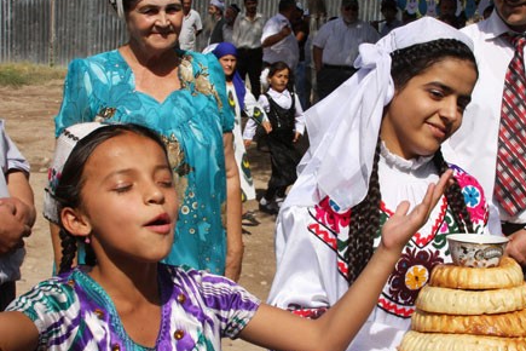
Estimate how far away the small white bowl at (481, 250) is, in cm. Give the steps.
Edge pixels: (447, 241), (507, 241)
Physical size ≈ 16.4 cm
Apparent size = 507 - 447 = 60 px
Focal length ≈ 1000 px
Depth = focal length × physical size / apparent size = 1000 × 16.4 / 60 = 273.3 cm
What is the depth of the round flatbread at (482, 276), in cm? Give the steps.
Edge pixels: (428, 282), (522, 270)
Physical size ≈ 25.0 cm
Apparent size = √((522 - 428)² + (282 - 270)²) = 95 px
Depth = focal length × physical size / apparent size = 1000 × 25.0 / 95 = 263.2 cm
